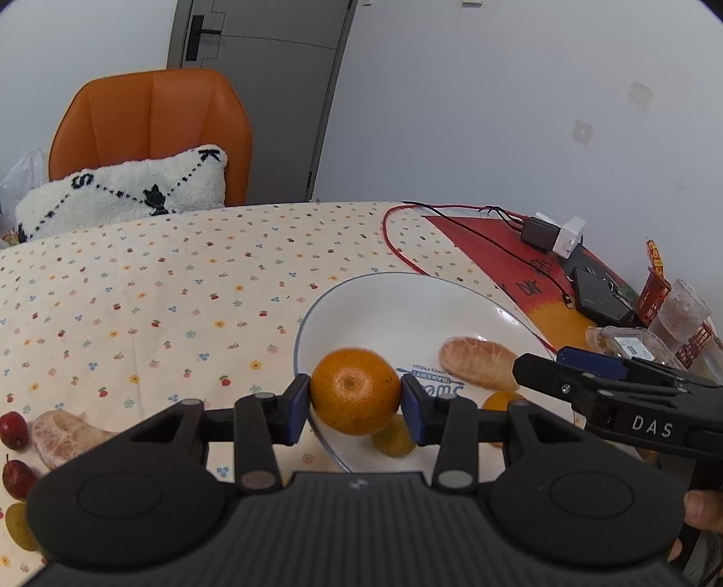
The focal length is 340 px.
1. Which of the tablecloth seen at <158, 280> and the white plate seen at <312, 312> is the camera farther from?
A: the tablecloth
B: the white plate
A
2. So how far away from us is the small yellow-green fruit seen at <393, 436> in this picture?
A: 181 mm
B: 298 mm
A
3. How far into the scene is the spot at pixel <195, 269>, counting from the camera?
A: 948 mm
B: 522 mm
C: 1725 mm
D: 287 mm
D
